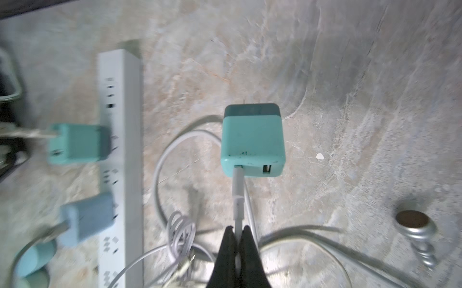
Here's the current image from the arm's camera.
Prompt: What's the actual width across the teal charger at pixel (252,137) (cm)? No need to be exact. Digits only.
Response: 4

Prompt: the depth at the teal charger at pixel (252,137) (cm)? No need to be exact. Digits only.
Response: 10

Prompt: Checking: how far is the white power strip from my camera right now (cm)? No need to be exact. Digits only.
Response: 22

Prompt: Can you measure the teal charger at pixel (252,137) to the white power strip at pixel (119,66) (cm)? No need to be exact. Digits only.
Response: 22

